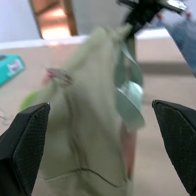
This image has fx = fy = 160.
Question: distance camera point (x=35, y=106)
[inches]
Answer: 3.5 in.

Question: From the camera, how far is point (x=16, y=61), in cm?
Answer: 48.7 cm.

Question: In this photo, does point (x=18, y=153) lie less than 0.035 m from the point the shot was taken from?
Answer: No.

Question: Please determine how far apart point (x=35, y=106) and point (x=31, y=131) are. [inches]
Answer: 0.8 in.

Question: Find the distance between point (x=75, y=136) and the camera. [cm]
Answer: 12.6 cm.

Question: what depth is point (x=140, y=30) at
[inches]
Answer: 10.6 in.

